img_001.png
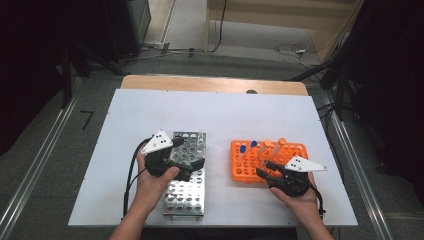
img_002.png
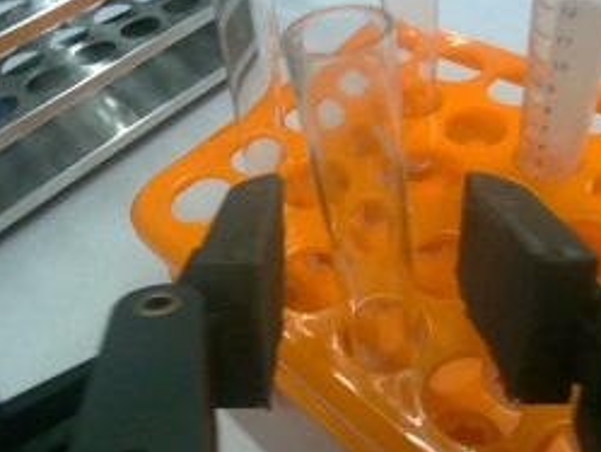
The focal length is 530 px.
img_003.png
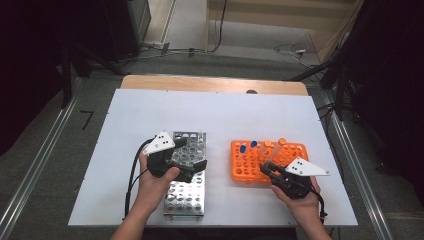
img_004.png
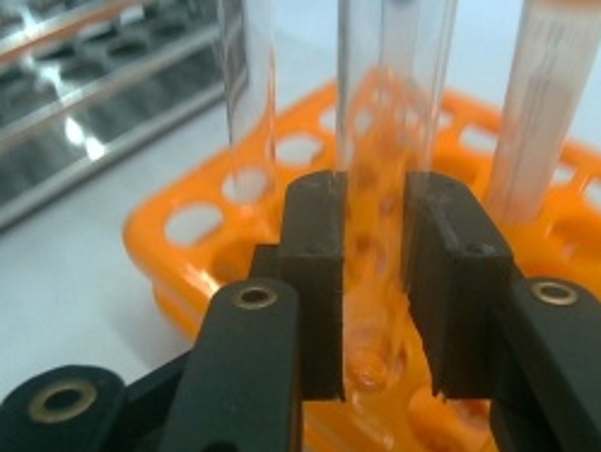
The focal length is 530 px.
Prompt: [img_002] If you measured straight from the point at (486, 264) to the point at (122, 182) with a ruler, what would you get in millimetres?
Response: 187 mm

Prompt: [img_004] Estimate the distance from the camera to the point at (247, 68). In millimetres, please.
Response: 140 mm

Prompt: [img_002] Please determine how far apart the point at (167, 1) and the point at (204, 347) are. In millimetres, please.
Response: 217 mm

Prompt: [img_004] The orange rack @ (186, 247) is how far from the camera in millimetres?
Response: 151 mm

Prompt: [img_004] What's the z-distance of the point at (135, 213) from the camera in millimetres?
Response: 162 mm

